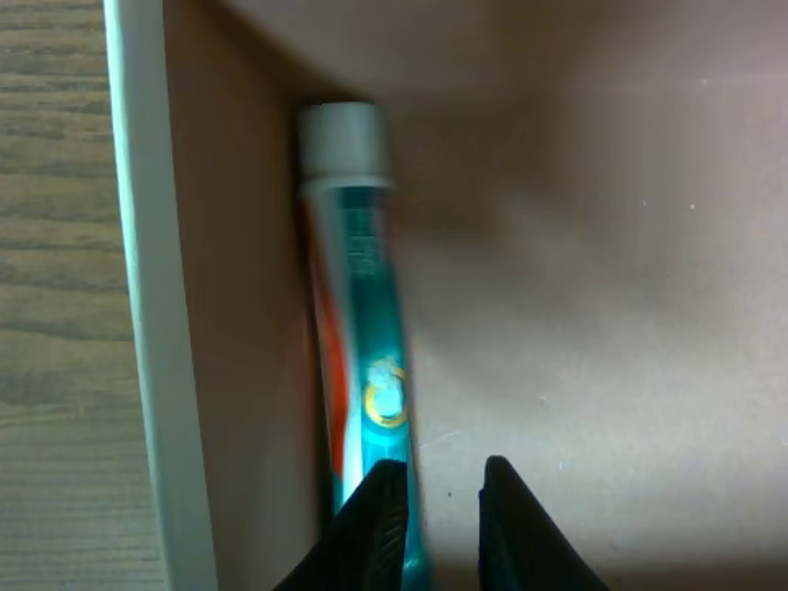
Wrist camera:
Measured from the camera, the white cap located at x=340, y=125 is 14 cm away.
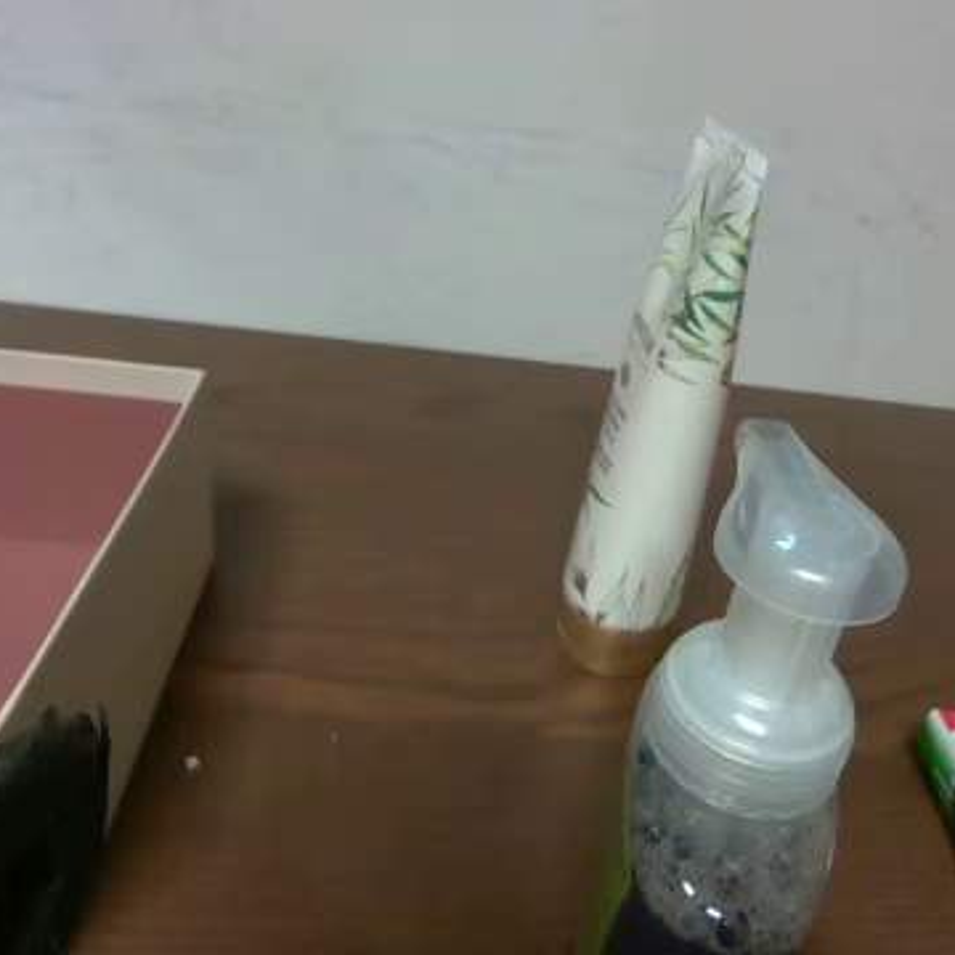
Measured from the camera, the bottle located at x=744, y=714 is 17 cm away.
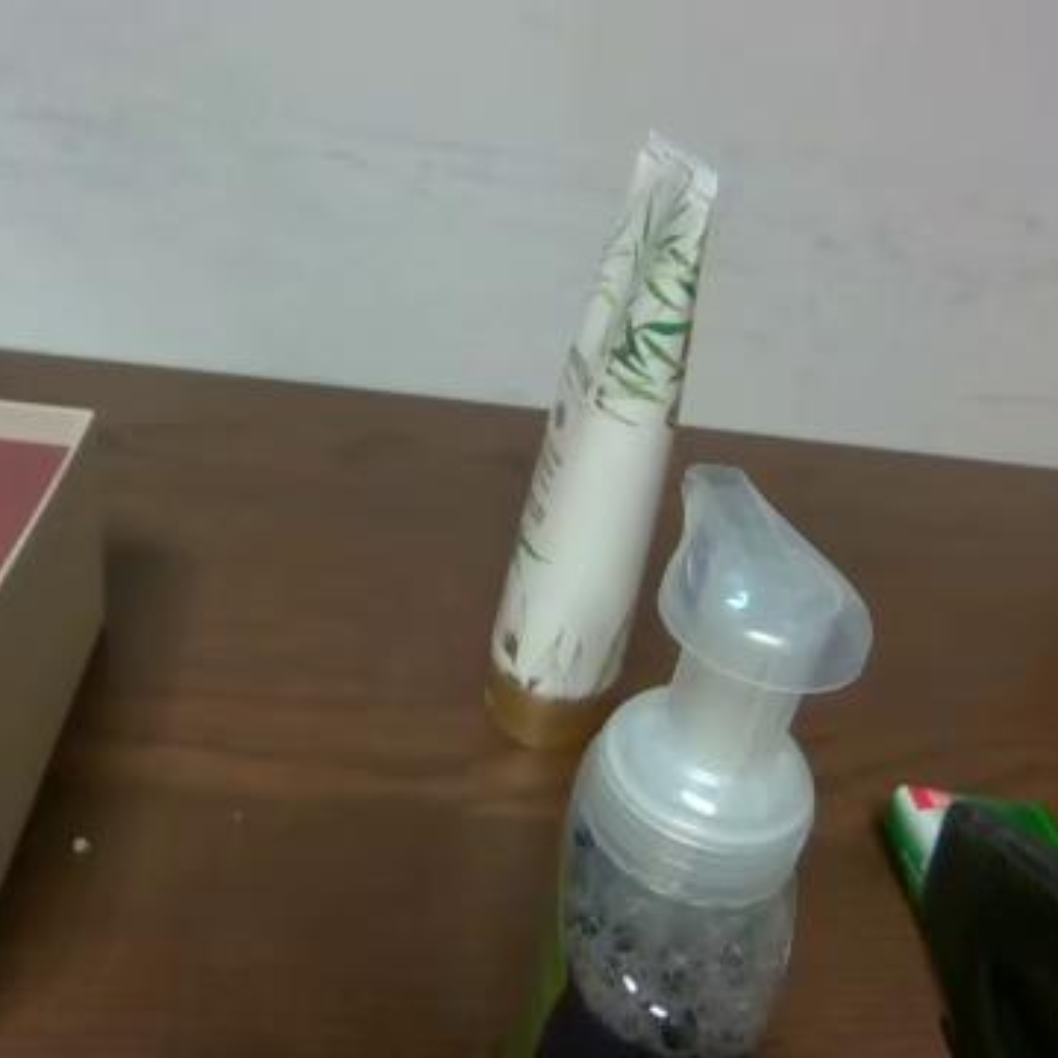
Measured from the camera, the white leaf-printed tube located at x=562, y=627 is 33 cm away.
